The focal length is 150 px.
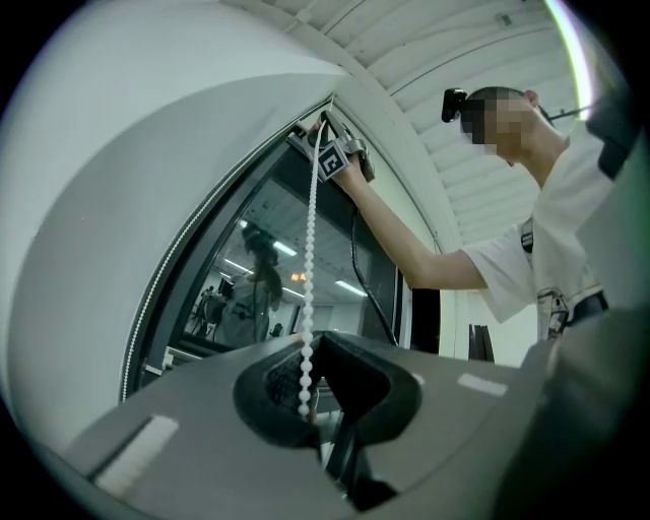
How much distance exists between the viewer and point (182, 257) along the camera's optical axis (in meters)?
0.213

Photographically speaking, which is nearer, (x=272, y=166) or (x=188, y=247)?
(x=188, y=247)

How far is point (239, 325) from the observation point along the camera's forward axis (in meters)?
0.285

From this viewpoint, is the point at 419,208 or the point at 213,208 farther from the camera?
the point at 419,208

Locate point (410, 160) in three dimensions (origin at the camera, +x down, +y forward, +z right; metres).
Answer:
(-0.786, 1.028, 0.694)

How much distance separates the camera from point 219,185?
0.852ft

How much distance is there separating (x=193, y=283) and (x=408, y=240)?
421 millimetres

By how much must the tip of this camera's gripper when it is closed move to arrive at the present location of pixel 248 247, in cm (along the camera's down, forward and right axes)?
(-7.8, 22.6, -18.7)

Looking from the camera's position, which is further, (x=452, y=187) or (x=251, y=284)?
(x=452, y=187)

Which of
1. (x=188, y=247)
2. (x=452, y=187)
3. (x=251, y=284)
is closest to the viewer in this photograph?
(x=188, y=247)

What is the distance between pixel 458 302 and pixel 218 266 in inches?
132.45

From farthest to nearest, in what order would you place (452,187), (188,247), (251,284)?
(452,187) → (251,284) → (188,247)

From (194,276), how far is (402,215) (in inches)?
42.33

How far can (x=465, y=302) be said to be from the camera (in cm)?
221.8

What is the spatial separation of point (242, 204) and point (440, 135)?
5.294 feet

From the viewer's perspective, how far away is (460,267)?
9.98 inches

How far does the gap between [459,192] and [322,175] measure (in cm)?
185.7

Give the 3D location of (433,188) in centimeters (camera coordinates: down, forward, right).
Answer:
(-65.0, 119.0, 100.9)

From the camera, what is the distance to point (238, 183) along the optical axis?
12.01 inches

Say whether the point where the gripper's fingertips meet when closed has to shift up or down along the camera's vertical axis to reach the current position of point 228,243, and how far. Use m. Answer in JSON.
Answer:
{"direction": "up", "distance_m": 0.085}

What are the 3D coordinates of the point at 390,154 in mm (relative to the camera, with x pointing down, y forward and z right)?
(-790, 995, 500)

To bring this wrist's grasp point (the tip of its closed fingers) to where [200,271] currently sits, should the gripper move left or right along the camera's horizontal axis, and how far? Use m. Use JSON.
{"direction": "left", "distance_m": 0.238}

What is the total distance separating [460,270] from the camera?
253 millimetres

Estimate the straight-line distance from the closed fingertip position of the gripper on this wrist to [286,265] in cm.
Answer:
29.9

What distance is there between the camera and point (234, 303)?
290 millimetres

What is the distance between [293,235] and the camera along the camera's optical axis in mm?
423

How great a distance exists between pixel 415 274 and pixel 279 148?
530 mm
